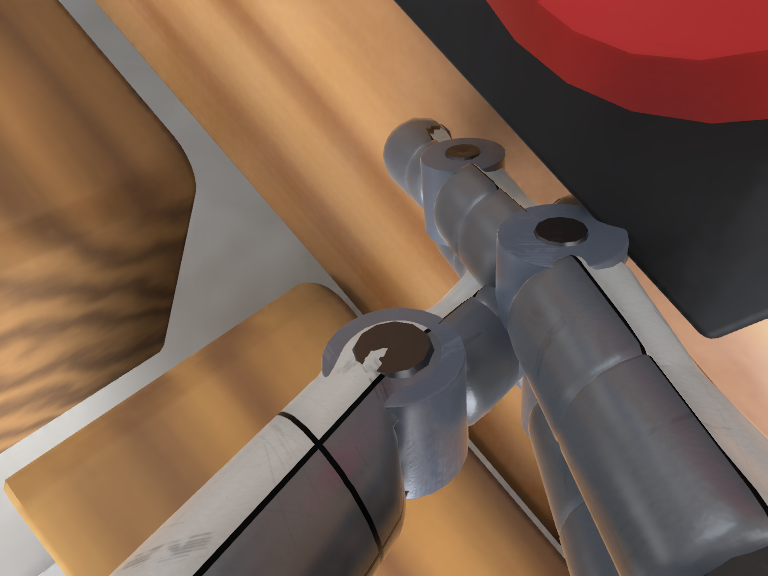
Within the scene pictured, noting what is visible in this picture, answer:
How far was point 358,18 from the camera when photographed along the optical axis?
159mm

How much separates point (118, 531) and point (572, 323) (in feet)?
0.512

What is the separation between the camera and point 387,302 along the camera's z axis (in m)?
0.221

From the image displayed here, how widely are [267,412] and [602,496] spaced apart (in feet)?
0.517

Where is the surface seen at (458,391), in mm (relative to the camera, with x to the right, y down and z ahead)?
(10, 14, 72)

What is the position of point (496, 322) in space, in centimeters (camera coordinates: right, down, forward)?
(1.7, 0.5, 8.1)

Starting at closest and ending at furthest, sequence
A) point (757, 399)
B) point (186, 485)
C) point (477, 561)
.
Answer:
point (757, 399) < point (186, 485) < point (477, 561)

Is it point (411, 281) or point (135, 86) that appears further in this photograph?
point (135, 86)

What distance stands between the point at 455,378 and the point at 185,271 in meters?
1.117

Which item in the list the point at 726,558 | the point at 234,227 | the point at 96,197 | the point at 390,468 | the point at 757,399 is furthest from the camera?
the point at 234,227

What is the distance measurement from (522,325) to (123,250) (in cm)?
23.9

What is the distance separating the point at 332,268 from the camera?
9.25 inches

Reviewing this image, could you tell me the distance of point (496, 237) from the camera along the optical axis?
3.06 inches

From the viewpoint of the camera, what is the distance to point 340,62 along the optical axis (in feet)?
0.565

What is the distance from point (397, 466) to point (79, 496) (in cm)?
13.8

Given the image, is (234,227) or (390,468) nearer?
(390,468)

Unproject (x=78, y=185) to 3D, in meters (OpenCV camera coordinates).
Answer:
(-0.125, -0.042, 0.224)

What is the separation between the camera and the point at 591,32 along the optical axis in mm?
48

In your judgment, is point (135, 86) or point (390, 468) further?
point (135, 86)

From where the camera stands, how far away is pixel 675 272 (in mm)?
73

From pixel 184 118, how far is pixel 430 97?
1258mm

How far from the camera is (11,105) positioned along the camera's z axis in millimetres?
227

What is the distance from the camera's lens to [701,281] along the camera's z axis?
7.2cm
